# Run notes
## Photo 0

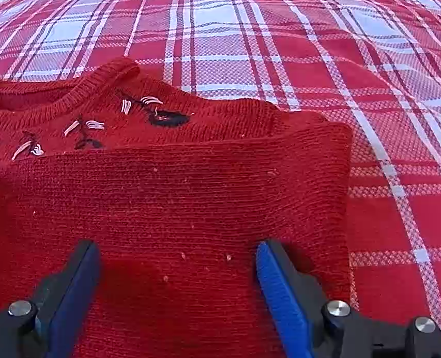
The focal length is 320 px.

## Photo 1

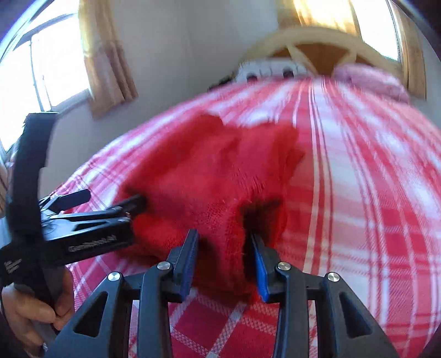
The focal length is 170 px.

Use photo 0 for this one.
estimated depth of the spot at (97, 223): 131 mm
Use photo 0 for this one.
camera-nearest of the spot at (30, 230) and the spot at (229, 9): The spot at (30, 230)
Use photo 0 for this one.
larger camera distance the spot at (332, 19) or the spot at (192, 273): The spot at (332, 19)
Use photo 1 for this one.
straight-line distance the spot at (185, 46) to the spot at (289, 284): 2218 mm
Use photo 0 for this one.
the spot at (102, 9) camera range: 327 mm
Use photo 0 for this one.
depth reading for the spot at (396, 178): 150 mm
